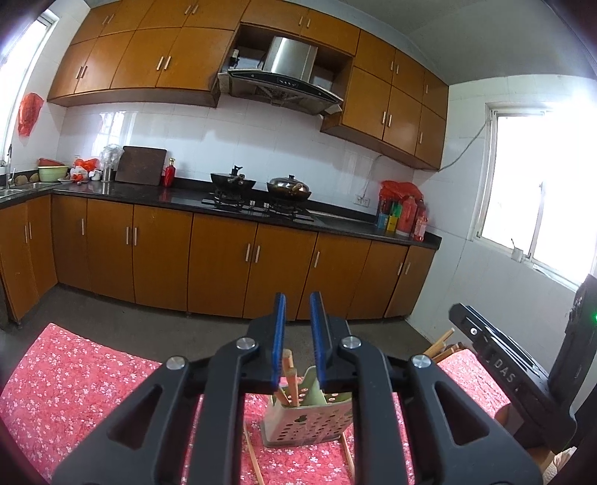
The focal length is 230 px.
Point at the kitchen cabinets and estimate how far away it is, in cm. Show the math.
Pixel: (224, 257)
Edge pixels: (188, 261), (249, 271)
Span in the image = √((249 - 188)² + (271 - 261)²) = 62 px
Actual span ≈ 37.1 cm
Depth = focal length · actual span / span in the image = 230 · 37.1 / 62 = 137.6 cm
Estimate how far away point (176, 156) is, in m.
1.516
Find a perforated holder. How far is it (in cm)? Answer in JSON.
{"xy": [310, 422], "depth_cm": 22.5}
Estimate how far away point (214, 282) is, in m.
1.328
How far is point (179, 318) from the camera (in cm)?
131.9
